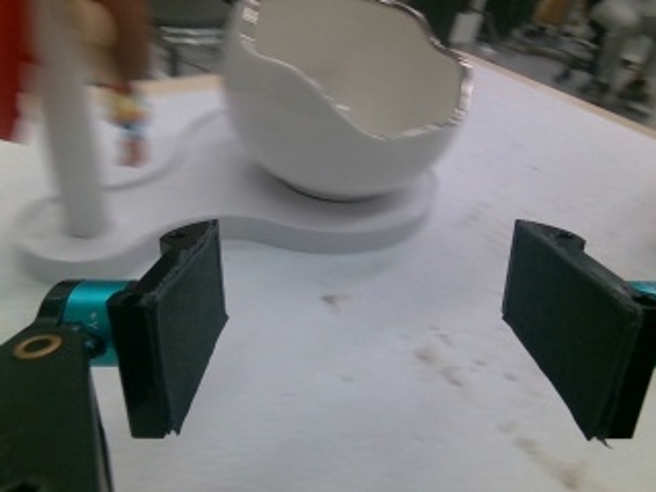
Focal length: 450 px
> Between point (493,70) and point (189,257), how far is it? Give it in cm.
approx. 70.9 cm
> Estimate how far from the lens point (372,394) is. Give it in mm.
approx. 174 mm
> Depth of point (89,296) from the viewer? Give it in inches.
approx. 3.0 in
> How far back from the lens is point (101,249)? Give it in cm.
approx. 19.3 cm
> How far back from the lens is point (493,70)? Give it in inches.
approx. 26.7 in
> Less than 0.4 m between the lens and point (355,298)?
yes
